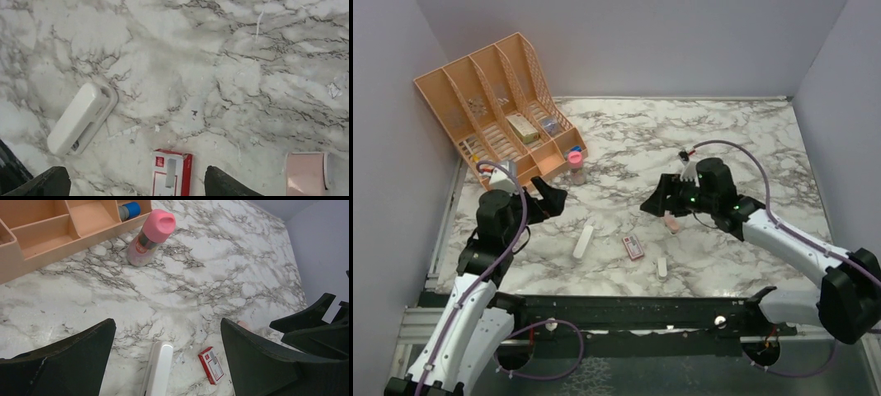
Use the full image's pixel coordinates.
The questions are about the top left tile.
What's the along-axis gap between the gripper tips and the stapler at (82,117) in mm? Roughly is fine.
145

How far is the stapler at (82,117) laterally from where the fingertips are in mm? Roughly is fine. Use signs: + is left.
64

